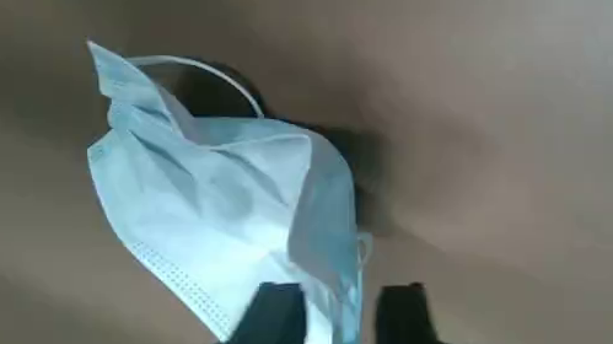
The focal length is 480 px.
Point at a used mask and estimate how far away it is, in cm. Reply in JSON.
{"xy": [226, 205], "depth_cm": 19.9}
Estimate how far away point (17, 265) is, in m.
0.27
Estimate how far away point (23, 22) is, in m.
0.18
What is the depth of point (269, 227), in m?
0.20
